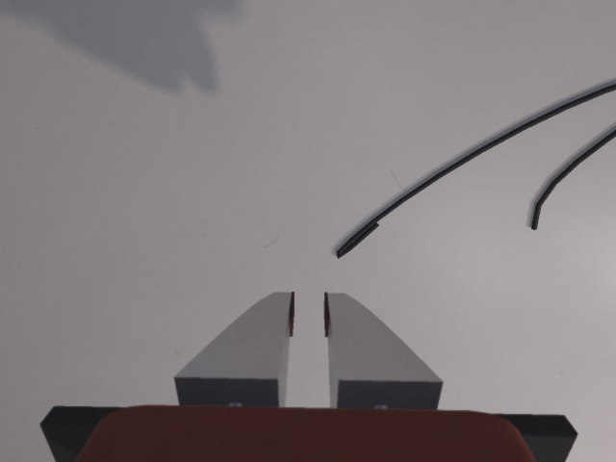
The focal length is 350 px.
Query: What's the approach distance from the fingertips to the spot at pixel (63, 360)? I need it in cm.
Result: 12.7 cm
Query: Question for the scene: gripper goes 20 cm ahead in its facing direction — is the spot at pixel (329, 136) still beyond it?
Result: No
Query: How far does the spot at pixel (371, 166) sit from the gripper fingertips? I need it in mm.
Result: 124 mm
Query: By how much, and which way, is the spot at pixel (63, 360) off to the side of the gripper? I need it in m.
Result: Left: 0.230 m
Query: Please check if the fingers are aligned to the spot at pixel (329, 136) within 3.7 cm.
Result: No
